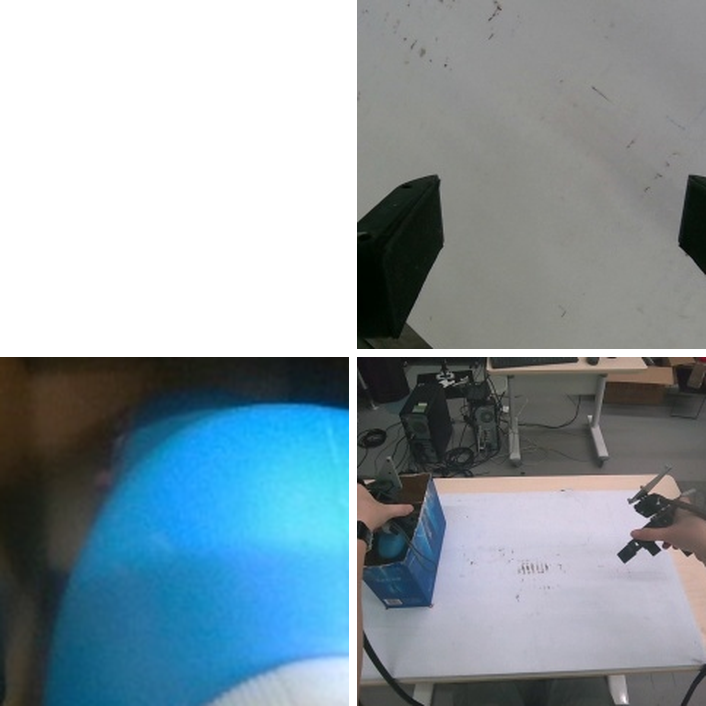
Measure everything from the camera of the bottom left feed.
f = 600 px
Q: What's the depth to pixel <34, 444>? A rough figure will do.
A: around 20 cm
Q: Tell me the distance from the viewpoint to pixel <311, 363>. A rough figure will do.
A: around 19 cm
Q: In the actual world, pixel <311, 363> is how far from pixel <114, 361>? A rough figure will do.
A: around 6 cm
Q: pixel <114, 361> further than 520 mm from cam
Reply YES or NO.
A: NO
